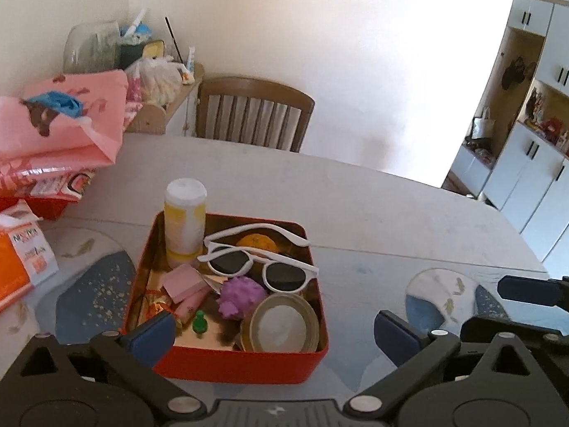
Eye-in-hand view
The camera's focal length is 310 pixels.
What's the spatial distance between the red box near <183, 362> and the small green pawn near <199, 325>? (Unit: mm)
62
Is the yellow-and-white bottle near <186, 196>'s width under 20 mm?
no
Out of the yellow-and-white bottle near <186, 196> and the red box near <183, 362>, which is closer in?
red box
